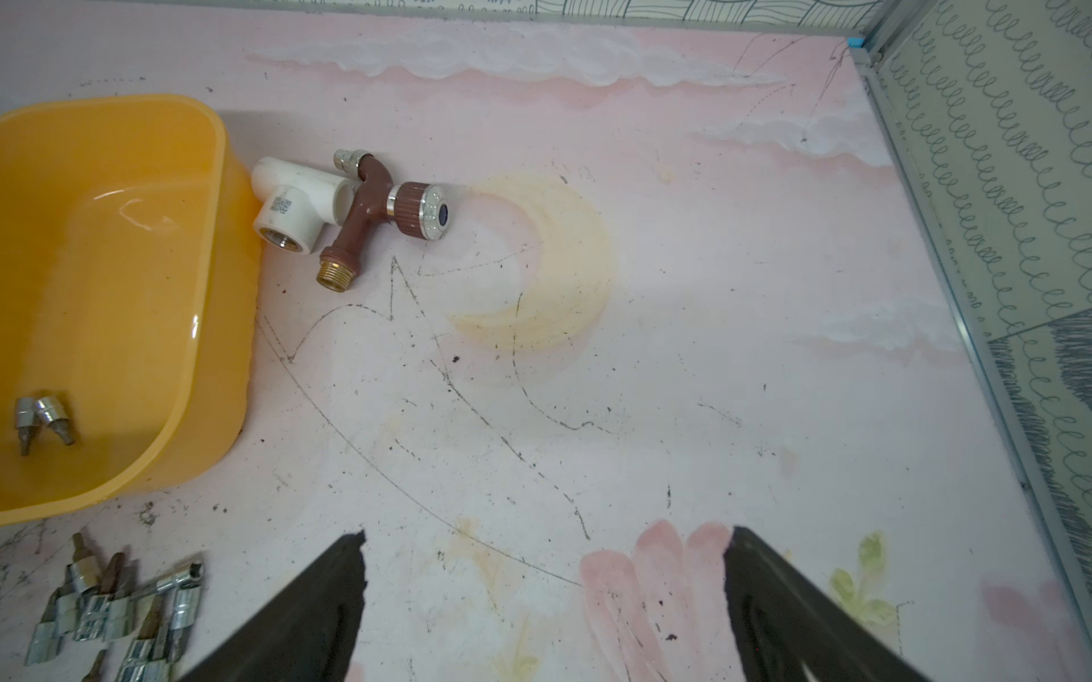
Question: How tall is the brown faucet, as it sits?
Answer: 39 millimeters

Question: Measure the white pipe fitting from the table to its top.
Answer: 38 millimeters

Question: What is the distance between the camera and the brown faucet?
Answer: 270 millimeters

